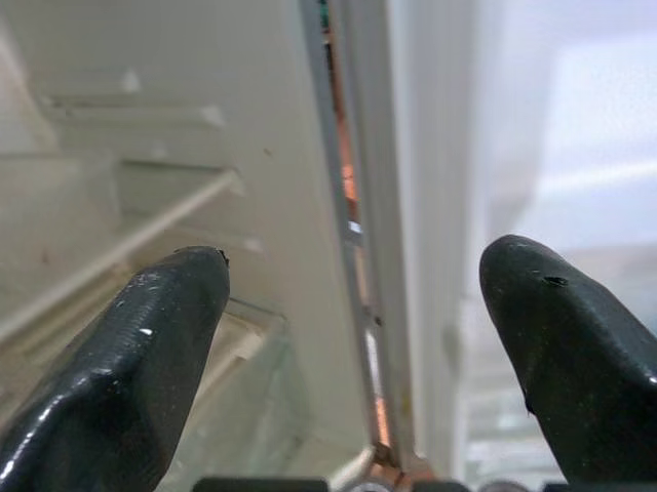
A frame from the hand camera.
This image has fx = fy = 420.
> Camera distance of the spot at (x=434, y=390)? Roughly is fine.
17 inches
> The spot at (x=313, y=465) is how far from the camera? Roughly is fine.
22 inches
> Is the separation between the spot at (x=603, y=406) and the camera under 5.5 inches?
yep
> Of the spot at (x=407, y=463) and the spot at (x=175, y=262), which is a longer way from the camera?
the spot at (x=407, y=463)
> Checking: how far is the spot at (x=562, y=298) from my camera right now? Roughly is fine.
3 inches
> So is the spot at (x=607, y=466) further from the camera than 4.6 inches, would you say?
nope
